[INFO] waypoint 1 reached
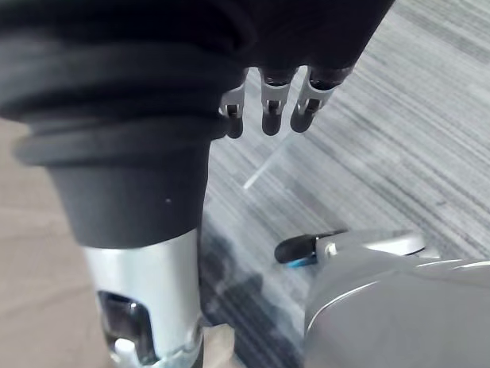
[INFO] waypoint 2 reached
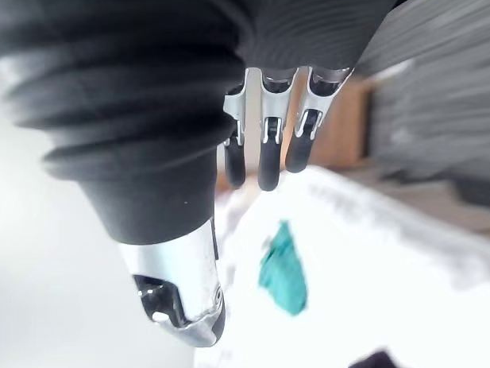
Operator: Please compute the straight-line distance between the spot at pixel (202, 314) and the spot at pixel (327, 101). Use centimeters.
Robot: 11.8 centimetres
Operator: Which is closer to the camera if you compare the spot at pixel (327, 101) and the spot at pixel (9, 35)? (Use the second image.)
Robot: the spot at pixel (9, 35)
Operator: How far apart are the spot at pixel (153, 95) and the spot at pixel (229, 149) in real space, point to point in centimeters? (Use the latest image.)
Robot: 11.6 centimetres
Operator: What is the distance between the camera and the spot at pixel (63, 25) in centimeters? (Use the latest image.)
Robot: 3.8 centimetres
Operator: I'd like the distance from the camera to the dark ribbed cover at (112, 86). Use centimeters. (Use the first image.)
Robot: 4.4 centimetres
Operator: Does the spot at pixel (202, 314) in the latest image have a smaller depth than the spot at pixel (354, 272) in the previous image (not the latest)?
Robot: yes
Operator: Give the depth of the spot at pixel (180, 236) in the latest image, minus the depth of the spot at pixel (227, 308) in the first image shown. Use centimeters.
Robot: -51.6 centimetres
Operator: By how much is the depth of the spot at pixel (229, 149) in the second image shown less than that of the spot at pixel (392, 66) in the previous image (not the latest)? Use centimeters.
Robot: 45.7 centimetres
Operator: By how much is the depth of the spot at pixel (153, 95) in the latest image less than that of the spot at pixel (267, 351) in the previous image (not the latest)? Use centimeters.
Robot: 49.8 centimetres
